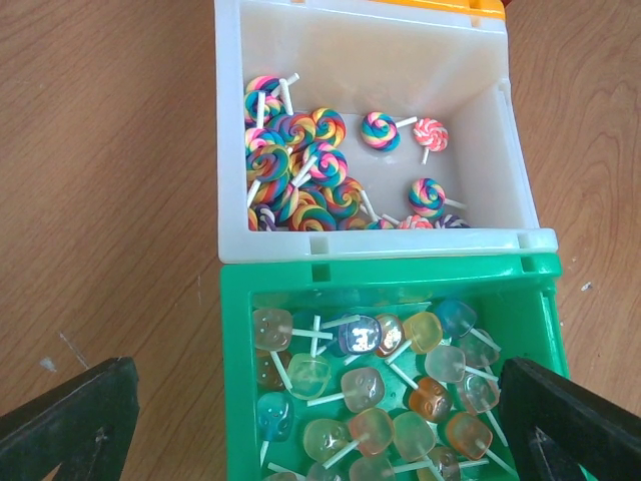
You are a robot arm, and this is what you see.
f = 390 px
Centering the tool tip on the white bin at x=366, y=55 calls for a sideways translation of 2.4 centimeters to the right.
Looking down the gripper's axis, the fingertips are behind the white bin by 15.1 centimeters.
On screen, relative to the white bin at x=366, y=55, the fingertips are lower.
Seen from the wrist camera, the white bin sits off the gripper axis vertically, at 7.4 centimeters up.
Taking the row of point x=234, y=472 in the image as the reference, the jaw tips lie above it.
